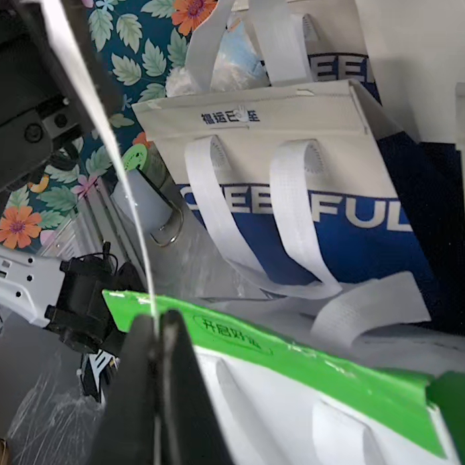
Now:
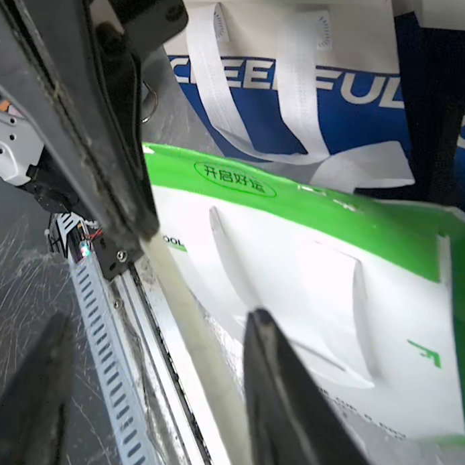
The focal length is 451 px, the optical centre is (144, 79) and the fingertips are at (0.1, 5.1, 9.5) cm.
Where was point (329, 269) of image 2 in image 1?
[340, 432]
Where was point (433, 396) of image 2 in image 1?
out of view
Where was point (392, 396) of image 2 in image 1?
out of view
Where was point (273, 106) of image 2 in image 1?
[278, 238]
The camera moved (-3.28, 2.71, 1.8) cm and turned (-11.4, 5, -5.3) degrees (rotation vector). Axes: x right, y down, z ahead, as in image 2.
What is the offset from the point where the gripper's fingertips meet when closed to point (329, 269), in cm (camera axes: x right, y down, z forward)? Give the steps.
Same point in image 1: (340, 432)
Lens distortion: small
Without the rotation = (340, 432) rotated by (11.4, -5, 5.3) degrees = (250, 310)
Shift in x = 250 − 329 = -79 px
Pixels from centre = 250 − 144 = 106 px
Depth = (focal length × move right − pixels from centre × move ahead) / shift = (451 × (-3.28) − 106 × 1.8) / (-79) = (-1479.28 − 190.8) / (-79) = -1670.08 / (-79) = 21.1 cm
Right of the camera ≈ 8.7 cm
Down from the camera ≈ 8.3 cm
From the fingertips = (right, down, depth) − fingertips = (8.7, 8.3, 21.1) − (0.1, 5.1, 9.5) = (8.6, 3.2, 11.6) cm
Is that point where the fingertips would close? no
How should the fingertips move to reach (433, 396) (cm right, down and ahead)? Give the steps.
Same point in image 1: out of view, so can't triangulate
Depth by eye ≈ 23.4 cm
Right of the camera ≈ 14.9 cm
Down from the camera ≈ 15.5 cm
From the fingertips = (right, down, depth) − fingertips = (14.9, 15.5, 23.4) − (0.1, 5.1, 9.5) = (14.8, 10.4, 13.9) cm
Is that point where the fingertips would close? no
